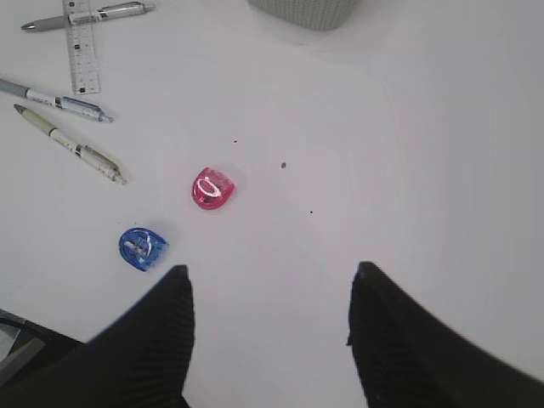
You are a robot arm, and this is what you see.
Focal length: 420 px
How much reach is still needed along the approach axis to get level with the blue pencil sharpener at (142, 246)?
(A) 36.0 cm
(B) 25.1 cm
(B) 25.1 cm
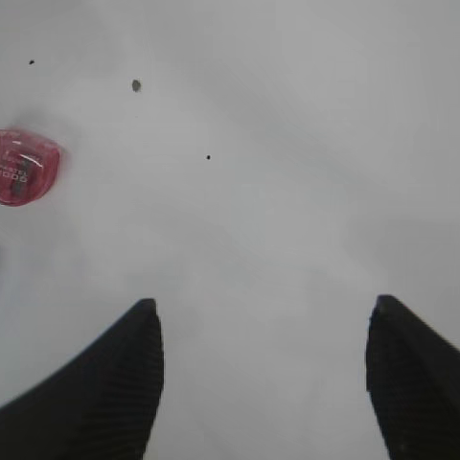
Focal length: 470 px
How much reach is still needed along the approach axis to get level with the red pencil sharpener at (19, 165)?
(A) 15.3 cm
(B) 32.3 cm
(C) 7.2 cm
(A) 15.3 cm
